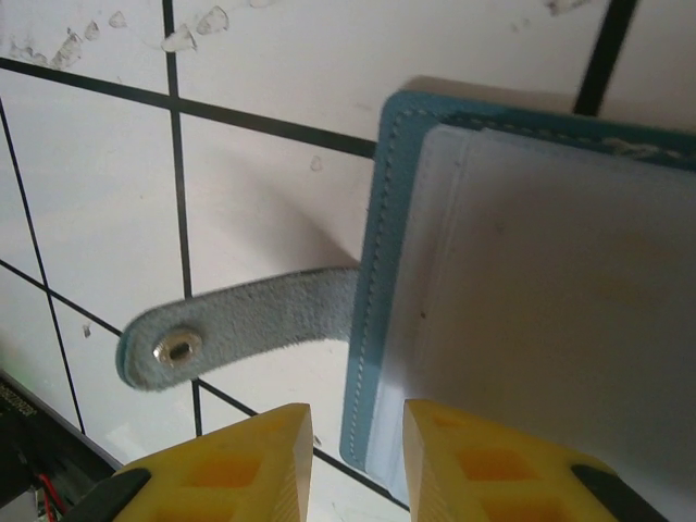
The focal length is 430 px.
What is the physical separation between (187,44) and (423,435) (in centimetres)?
10.6

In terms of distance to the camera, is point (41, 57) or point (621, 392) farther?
point (41, 57)

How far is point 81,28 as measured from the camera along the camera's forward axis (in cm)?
12.6

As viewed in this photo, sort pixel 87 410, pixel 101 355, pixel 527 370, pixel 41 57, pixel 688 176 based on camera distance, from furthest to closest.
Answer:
pixel 87 410, pixel 101 355, pixel 41 57, pixel 527 370, pixel 688 176

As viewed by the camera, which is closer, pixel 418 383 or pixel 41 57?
pixel 418 383

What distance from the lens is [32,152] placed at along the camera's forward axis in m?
0.166

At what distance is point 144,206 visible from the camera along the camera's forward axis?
141mm

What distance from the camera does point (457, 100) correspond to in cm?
7.8

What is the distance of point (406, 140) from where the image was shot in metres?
0.083

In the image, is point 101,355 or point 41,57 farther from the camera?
point 101,355

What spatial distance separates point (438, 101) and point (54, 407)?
0.956ft

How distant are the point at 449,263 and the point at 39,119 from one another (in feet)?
0.522

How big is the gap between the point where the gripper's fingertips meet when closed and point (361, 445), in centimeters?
3.0

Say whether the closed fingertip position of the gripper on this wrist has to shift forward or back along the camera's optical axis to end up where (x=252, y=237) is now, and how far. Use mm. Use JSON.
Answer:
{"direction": "forward", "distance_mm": 27}

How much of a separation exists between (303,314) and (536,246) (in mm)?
57

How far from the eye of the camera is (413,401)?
0.087 meters

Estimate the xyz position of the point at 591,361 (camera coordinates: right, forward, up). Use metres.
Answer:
(0.043, 0.075, -0.017)

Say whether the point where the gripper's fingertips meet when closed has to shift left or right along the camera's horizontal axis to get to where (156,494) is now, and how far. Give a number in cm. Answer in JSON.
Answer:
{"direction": "left", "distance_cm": 2.8}

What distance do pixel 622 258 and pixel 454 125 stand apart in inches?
1.38

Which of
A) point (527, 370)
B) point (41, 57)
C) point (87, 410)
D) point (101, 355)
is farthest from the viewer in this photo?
point (87, 410)

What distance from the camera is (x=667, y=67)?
6.3 centimetres

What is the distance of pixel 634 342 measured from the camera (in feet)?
0.228

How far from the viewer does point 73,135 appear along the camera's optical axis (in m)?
0.148

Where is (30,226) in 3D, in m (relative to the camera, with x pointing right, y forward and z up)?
(-0.141, 0.189, 0.017)

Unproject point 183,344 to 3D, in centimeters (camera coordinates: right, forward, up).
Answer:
(-3.4, 8.9, -1.6)

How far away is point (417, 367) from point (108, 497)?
62 mm

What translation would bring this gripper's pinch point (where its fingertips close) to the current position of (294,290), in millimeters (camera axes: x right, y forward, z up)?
(-15, 9, 28)
